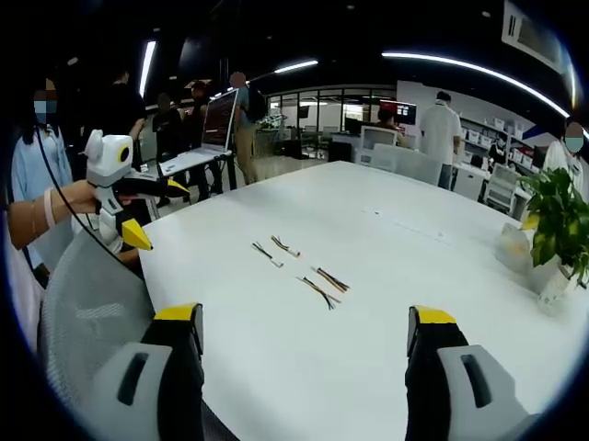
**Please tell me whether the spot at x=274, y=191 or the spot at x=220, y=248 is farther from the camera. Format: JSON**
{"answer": "spot at x=274, y=191"}

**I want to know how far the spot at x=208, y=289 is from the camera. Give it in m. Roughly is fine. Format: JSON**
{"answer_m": 0.3}

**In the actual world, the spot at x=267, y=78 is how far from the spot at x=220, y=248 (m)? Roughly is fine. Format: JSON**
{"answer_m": 6.5}

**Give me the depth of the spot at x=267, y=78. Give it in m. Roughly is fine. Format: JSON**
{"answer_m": 4.8}

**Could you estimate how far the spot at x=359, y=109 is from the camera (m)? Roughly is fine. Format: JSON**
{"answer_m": 4.7}

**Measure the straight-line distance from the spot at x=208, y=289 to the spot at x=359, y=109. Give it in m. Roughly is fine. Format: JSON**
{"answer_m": 5.9}

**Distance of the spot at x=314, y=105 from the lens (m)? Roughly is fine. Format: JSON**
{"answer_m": 5.1}

